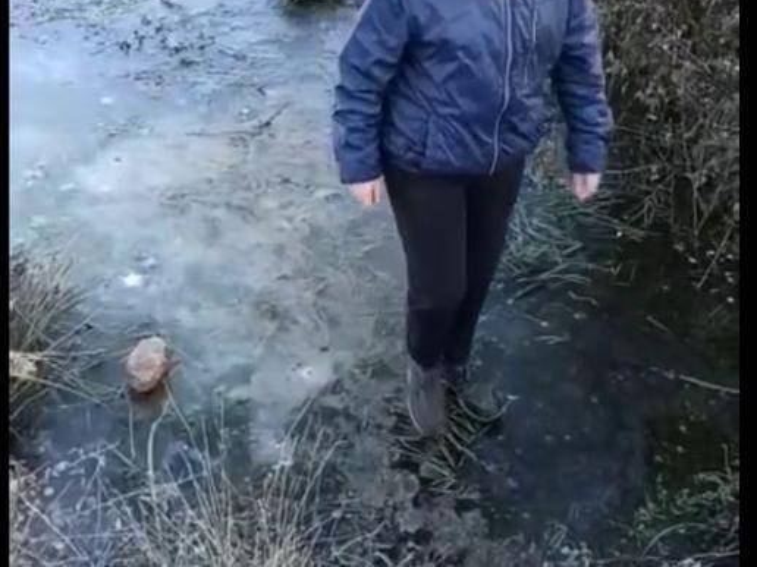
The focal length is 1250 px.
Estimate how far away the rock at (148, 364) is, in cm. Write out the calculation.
Edge pixels: (149, 336), (149, 392)
Real size ~ 17.6 cm
Size in pixels = 392 - 336 = 56 px
Distance = focal length * real size / size in pixels = 1250 * 17.6 / 56 = 392.9 cm
